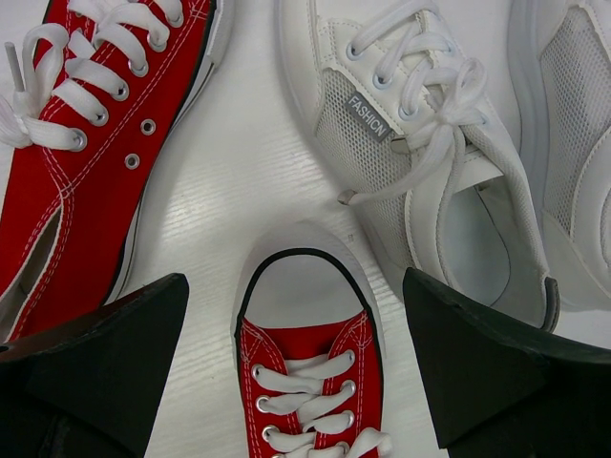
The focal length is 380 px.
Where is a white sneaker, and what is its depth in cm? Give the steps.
Pixel: (395, 109)
Edge pixels: (349, 189), (504, 129)
Size in pixels = √((504 − 349)² + (189 − 129)²) = 166 px
True size ≈ 7.8 cm
Depth = focal length × true size ÷ size in pixels = 380 × 7.8 ÷ 166 = 17.9 cm
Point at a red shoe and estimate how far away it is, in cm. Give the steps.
Pixel: (308, 336)
Edge pixels: (236, 348), (382, 338)
Size in pixels = √((382 − 236)² + (348 − 338)²) = 146 px
True size ≈ 8.4 cm
Depth = focal length × true size ÷ size in pixels = 380 × 8.4 ÷ 146 = 21.9 cm
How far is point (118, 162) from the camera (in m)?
0.18
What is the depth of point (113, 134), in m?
0.17
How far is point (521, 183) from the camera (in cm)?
17.1
